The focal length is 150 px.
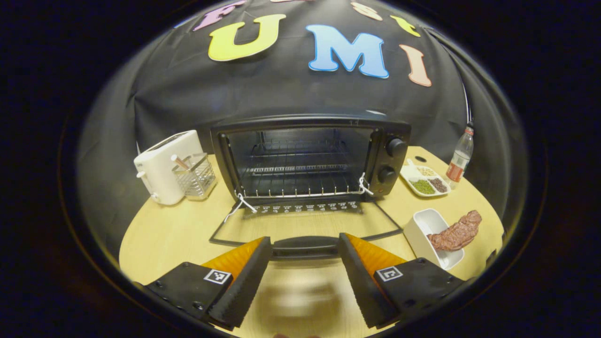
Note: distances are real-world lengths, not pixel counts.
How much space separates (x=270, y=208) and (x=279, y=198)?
0.123 ft

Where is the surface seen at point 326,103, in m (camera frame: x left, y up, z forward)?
(-0.095, 0.292, 0.505)

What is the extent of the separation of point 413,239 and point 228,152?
0.346 metres

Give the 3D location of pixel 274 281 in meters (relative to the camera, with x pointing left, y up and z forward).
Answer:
(0.038, -0.178, 0.158)

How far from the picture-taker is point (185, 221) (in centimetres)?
25.3

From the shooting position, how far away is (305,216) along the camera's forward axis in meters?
0.278

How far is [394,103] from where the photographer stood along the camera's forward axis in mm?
494

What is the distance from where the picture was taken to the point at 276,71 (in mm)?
418

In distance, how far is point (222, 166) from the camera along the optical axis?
0.749 feet

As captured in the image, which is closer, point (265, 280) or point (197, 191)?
point (265, 280)

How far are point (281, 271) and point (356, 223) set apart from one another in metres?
0.163

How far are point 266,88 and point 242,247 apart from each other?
1.794ft

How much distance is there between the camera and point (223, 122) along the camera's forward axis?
20.4 cm

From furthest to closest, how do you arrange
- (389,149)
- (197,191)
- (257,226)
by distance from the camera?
(197,191) → (257,226) → (389,149)

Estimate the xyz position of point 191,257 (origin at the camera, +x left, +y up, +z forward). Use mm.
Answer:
(199, -176, 174)

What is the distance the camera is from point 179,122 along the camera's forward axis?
470mm

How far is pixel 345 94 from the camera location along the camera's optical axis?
1.583ft

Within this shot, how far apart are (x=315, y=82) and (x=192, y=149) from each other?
492 millimetres

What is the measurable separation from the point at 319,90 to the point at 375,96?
0.234 meters

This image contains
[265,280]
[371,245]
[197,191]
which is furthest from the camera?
[197,191]

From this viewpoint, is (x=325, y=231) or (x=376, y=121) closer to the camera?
(x=376, y=121)

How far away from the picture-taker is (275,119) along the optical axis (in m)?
0.193

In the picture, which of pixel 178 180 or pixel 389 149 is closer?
pixel 389 149
